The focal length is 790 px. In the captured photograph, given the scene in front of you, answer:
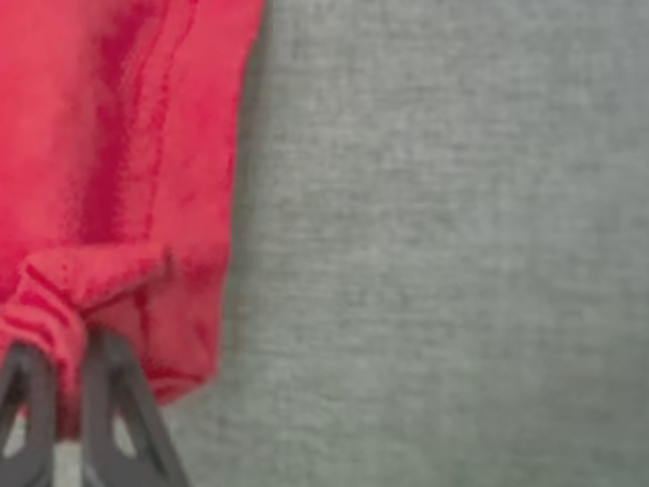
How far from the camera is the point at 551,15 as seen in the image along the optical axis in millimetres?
152

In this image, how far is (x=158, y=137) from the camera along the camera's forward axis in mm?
139

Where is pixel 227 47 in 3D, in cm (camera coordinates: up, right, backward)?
(3.5, -1.7, -14.4)

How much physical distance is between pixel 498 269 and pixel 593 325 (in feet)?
0.051

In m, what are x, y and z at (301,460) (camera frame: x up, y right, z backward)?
(-0.035, -0.003, -0.129)

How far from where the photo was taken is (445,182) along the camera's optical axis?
143 mm

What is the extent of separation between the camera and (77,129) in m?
0.133

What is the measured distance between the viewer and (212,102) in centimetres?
14.0

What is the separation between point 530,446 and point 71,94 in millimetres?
93

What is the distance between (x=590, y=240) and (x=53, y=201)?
0.280 ft

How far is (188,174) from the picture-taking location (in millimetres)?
135

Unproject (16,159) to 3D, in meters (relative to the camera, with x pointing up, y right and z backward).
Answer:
(0.016, -0.053, -0.132)

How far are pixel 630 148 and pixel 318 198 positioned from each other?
0.157 feet

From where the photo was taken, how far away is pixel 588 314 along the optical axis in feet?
0.449

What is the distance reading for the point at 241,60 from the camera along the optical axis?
144mm

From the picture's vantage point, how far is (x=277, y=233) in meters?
0.139

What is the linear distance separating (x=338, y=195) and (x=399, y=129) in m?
0.015

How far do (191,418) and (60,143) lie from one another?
0.053 m
